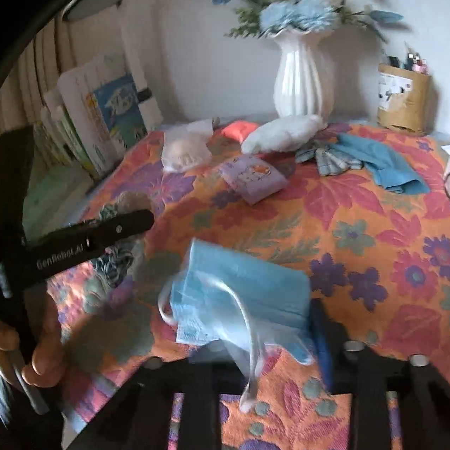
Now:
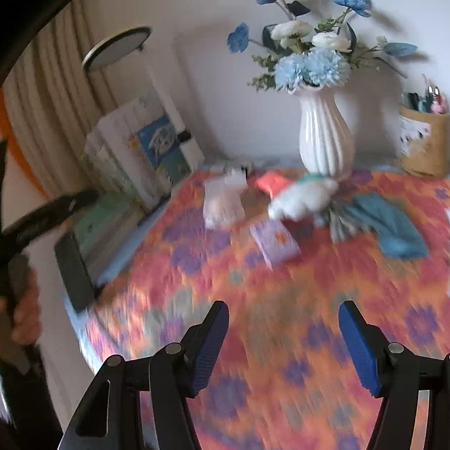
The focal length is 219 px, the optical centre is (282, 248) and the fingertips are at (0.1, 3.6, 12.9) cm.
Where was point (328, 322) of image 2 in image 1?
[337, 257]
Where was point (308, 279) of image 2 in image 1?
[299, 212]
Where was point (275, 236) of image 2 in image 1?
[253, 168]
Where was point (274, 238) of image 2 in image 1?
[251, 170]
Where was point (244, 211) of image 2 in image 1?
[210, 154]
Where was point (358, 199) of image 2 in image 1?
[344, 137]
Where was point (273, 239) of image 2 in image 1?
[251, 171]
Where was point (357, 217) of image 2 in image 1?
[346, 153]
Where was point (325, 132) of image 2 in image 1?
[307, 76]
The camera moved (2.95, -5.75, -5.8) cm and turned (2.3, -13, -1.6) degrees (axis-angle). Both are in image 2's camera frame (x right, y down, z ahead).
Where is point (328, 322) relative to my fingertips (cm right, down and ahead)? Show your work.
Same point in image 1: (337, 257)
Lens distortion: small
With the camera's turn undone = (337, 257) rotated by (-2.3, 13, 1.6) degrees = (394, 269)
Parallax in x = 394 - 328 = 66 px
Pixels from centre = 394 - 282 = 112 px
Depth = (focal length * move right - pixels from centre * move ahead) / parallax = (219 * 2.95 - 112 * (-5.8)) / 66 = (646.05 - (-649.6)) / 66 = 1295.65 / 66 = 19.6 cm
Right of the camera ~ 4.4 cm
Down from the camera ~ 7.1 cm
From the fingertips = (right, down, depth) - fingertips = (4.4, 7.1, 19.6) - (0.1, 3.6, 12.9) = (4.3, 3.5, 6.7) cm
Between the fingers? no
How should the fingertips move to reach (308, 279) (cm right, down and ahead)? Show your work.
Same point in image 1: (299, 212)
Lens distortion: small
With the camera's turn undone = (299, 212) rotated by (-2.3, 13, 1.6) degrees = (351, 221)
Parallax in y = 221 - 279 = -58 px
Pixels from centre = 221 - 248 = -27 px
Depth = (focal length * move down - pixels from centre * move ahead) / parallax = (219 * (-5.75) - (-27) * (-5.8)) / (-58) = (-1259.25 - 156.6) / (-58) = -1415.85 / (-58) = 24.4 cm
Right of the camera = (x - centre x) * depth / focal length = (308 - 282) * 24.4 / 219 = 2.9 cm
Down from the camera = (y - centre y) * depth / focal length = (279 - 248) * 24.4 / 219 = 3.5 cm
From the fingertips = (right, down, depth) - fingertips = (2.9, 3.5, 24.4) - (0.1, 3.6, 12.9) = (2.8, -0.1, 11.5) cm
Between the fingers? no
